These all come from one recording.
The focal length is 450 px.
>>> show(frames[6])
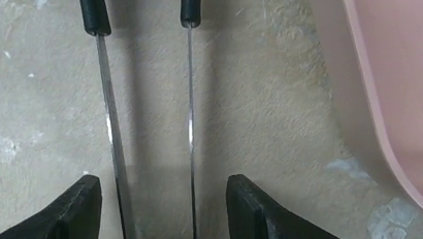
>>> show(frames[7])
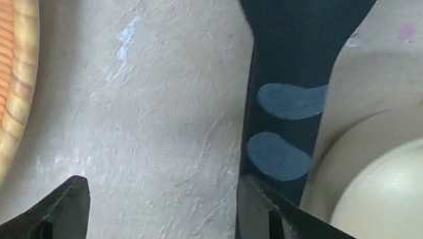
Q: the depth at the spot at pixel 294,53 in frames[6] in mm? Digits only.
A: 157
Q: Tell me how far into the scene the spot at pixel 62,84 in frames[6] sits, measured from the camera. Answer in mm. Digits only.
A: 159
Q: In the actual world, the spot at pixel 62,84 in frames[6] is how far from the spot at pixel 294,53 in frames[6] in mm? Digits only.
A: 83
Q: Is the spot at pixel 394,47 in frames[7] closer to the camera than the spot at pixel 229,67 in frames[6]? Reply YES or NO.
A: NO
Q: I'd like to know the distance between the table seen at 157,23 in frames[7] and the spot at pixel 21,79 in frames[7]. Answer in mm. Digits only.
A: 58
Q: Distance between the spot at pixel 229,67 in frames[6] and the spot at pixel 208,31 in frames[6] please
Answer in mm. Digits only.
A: 15
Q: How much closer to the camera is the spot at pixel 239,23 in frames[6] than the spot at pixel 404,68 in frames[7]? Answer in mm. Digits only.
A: 27
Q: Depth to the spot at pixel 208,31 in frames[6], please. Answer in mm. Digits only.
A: 157
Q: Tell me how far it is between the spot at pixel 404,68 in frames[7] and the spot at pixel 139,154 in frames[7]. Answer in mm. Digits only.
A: 115
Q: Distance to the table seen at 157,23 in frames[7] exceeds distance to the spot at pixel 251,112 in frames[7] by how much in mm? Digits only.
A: 31
